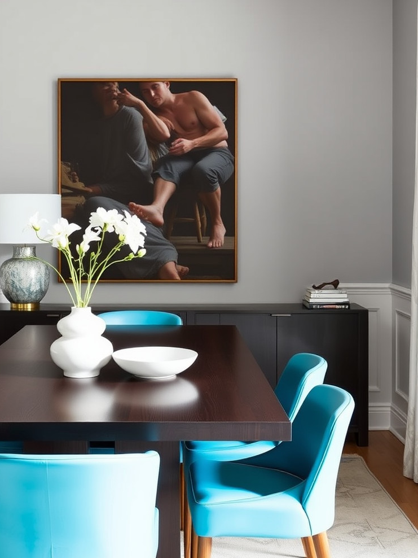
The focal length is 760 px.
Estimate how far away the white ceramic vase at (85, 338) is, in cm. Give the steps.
Edge pixels: (80, 307), (80, 378)
True size ≈ 23.4 cm
Size in pixels = 378 − 307 = 71 px
Depth = focal length × true size / size in pixels = 760 × 23.4 / 71 = 250.5 cm
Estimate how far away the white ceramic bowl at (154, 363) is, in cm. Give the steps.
Edge pixels: (112, 357), (197, 357)
True size ≈ 27.9 cm
Size in pixels = 197 − 112 = 85 px
Depth = focal length × true size / size in pixels = 760 × 27.9 / 85 = 249.5 cm
